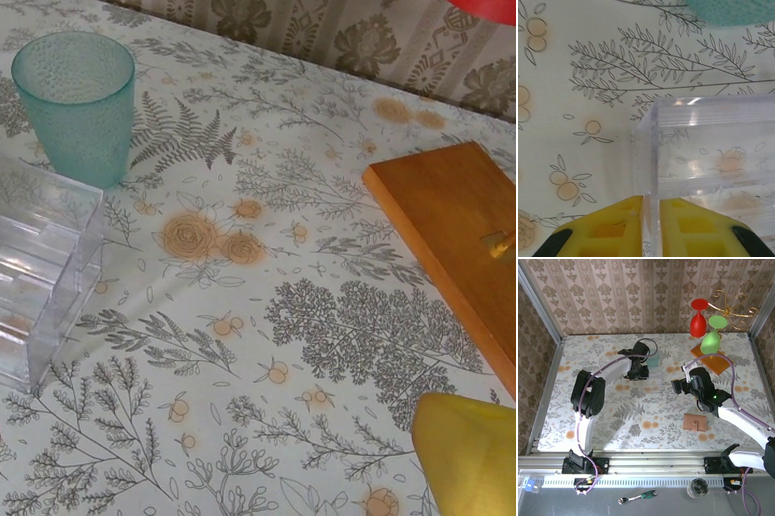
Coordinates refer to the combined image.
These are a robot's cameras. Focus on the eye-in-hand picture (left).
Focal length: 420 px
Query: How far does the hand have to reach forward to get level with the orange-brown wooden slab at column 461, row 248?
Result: 0.225 metres
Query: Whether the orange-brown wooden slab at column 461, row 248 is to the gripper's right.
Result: Yes
